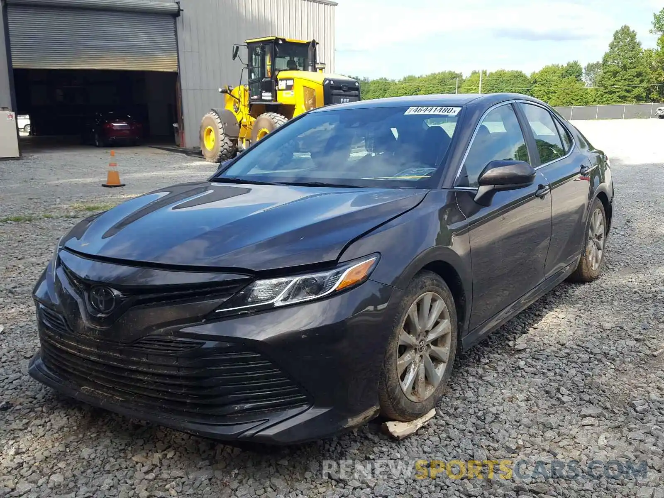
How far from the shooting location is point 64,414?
117 inches

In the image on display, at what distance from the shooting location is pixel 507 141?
12.7ft

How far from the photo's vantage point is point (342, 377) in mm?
2408

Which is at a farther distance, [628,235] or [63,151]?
[63,151]

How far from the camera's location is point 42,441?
9.04 feet

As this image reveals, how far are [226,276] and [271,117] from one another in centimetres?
1316

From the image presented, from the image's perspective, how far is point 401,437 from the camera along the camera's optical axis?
274 centimetres

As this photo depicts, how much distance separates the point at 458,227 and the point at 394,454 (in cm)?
113

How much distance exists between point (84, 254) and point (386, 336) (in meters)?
1.37

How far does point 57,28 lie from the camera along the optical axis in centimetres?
1970

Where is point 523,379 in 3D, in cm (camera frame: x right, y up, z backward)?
(107, -73, -341)

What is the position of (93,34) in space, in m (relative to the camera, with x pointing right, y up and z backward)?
(-7.97, 7.16, -20.31)

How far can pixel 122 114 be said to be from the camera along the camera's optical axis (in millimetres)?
24641

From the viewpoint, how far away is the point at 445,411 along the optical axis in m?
3.05

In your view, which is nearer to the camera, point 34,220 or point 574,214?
point 574,214

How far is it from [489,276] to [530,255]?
2.01 feet

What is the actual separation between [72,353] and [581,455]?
2.26 meters

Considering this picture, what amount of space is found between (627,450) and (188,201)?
2419mm

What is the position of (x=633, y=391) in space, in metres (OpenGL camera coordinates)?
(1.61, -0.76, -3.26)

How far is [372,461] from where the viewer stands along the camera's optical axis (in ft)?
8.58

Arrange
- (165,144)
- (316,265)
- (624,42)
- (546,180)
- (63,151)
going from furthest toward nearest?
(624,42) > (165,144) > (63,151) > (546,180) > (316,265)

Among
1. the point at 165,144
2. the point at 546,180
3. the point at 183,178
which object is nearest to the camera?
the point at 546,180

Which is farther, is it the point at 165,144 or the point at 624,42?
the point at 624,42
